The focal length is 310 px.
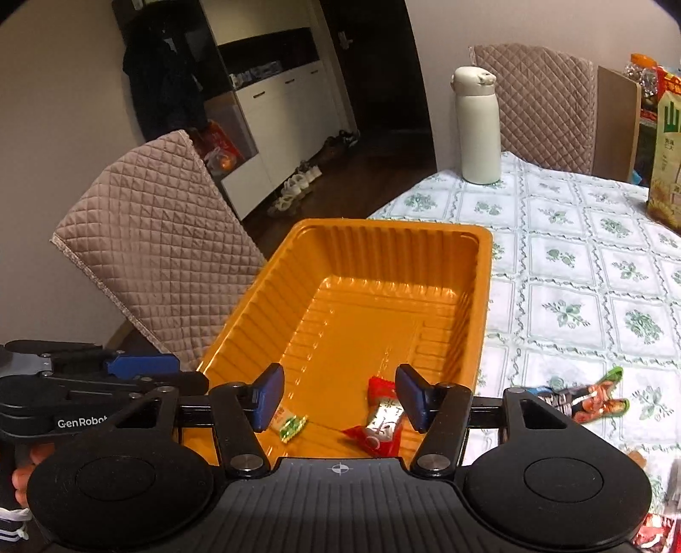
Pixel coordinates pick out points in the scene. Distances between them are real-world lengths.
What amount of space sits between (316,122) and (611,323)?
2.741 m

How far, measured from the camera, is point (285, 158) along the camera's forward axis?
7.341ft

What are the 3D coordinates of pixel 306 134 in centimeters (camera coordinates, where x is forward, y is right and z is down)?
(238.4, -27.7, -132.1)

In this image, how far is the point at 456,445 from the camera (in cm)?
6.2

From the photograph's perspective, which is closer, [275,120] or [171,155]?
[171,155]

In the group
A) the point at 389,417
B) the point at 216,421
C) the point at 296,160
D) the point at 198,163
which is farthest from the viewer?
the point at 296,160

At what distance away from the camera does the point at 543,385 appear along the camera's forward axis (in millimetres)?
222

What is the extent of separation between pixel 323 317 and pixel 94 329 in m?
1.883

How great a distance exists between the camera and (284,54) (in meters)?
2.052

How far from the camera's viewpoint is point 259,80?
6.268ft

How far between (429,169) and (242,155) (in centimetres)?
129.9

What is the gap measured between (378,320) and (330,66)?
300.0 cm

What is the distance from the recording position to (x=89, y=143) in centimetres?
121.5

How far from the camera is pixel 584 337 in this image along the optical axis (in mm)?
234

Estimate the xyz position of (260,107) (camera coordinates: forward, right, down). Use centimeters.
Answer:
(189.2, -55.4, -130.1)

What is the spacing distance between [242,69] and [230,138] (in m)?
0.569

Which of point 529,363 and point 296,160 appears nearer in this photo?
point 529,363

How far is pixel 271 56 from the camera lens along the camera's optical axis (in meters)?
1.963

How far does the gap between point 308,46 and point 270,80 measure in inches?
29.43

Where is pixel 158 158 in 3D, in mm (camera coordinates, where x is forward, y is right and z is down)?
(629, -439, -330)

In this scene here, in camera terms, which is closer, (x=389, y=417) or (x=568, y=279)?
(x=389, y=417)

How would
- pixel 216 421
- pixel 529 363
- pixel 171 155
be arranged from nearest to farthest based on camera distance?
pixel 216 421 → pixel 529 363 → pixel 171 155

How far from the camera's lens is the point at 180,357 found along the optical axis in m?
0.722
